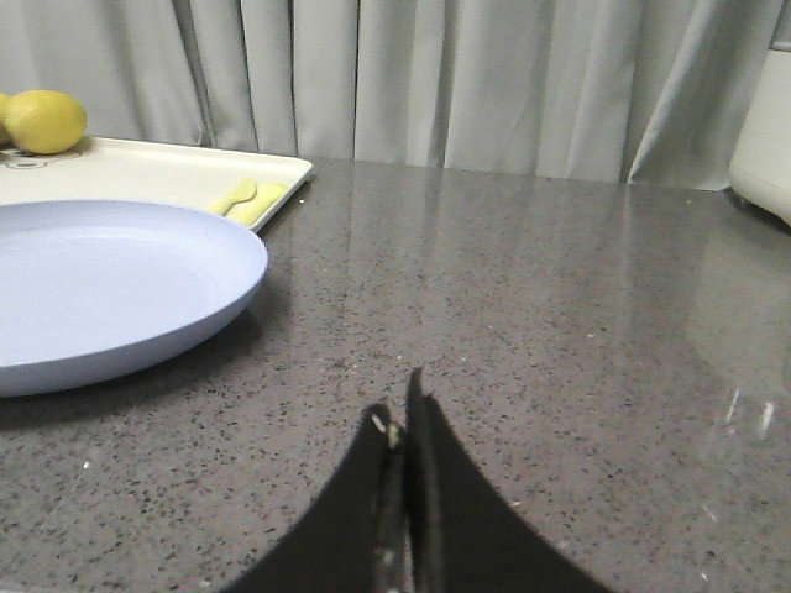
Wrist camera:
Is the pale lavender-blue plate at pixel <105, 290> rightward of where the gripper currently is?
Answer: No
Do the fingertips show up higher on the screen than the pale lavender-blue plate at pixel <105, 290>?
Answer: No.
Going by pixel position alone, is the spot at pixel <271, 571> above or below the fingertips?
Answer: In the picture, the spot at pixel <271, 571> is below the fingertips.
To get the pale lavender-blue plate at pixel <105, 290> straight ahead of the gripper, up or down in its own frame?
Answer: The gripper should go down.
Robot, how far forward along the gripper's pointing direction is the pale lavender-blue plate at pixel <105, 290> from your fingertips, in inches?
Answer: Something like 9.7 in.
